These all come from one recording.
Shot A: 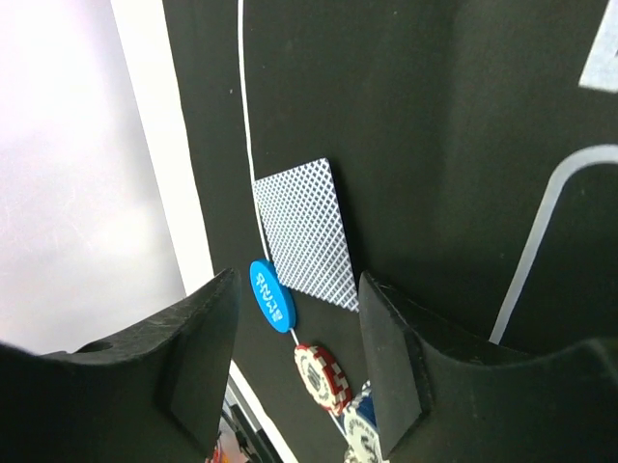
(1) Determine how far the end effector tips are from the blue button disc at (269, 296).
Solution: Approx. 100 millimeters
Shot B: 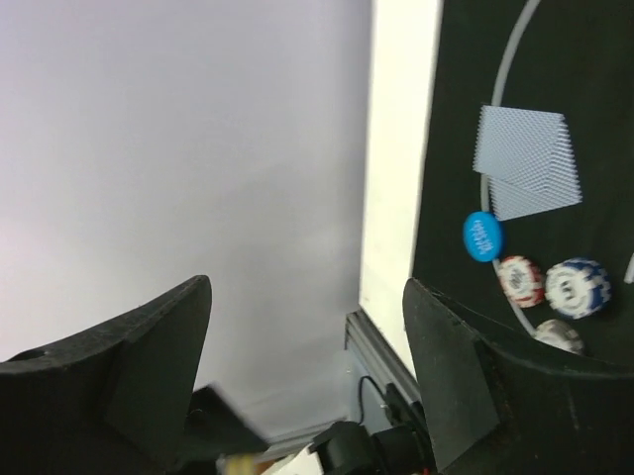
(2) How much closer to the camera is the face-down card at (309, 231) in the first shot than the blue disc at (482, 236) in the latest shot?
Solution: 199 millimeters
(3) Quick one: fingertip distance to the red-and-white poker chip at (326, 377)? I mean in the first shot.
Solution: Approx. 79 millimeters
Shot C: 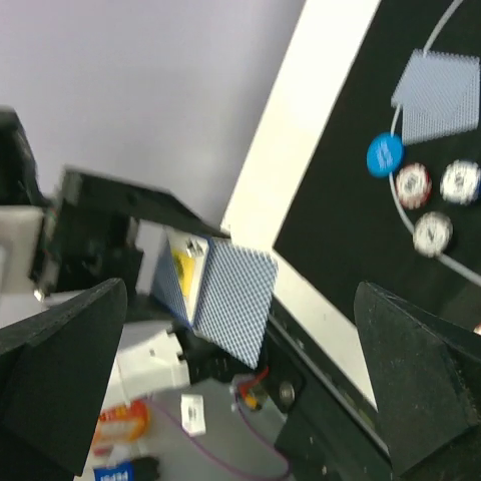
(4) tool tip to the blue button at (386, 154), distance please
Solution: Approx. 388 millimeters
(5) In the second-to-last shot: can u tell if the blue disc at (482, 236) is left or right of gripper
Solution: Right
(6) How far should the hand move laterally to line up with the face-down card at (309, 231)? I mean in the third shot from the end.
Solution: Right 4 millimeters
